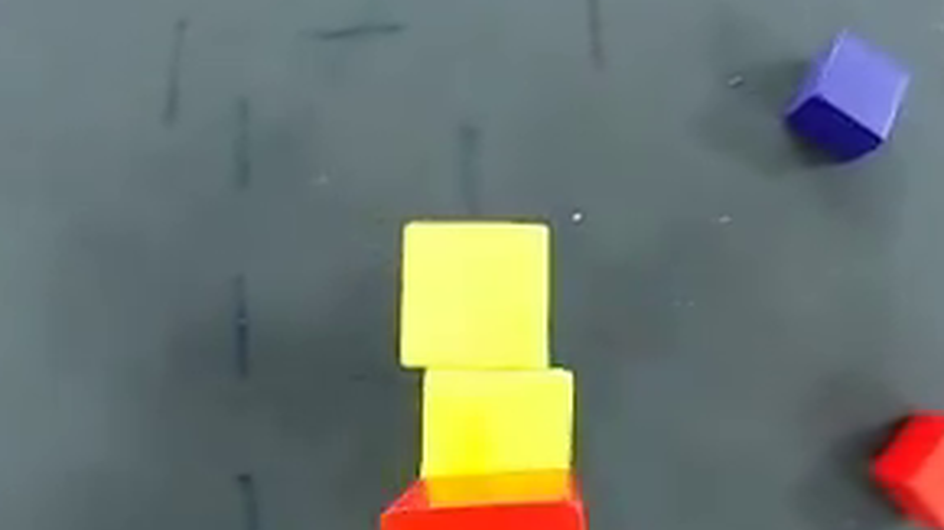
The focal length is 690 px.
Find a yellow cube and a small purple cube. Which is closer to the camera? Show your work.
Yellow cube: at (476, 281), depth ≈ 14.0 cm
Small purple cube: at (844, 102), depth ≈ 19.5 cm
Compare the depths: 14.0 < 19.5
Answer: yellow cube
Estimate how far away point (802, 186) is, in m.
0.224
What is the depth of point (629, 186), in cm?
22.7
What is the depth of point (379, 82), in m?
0.233
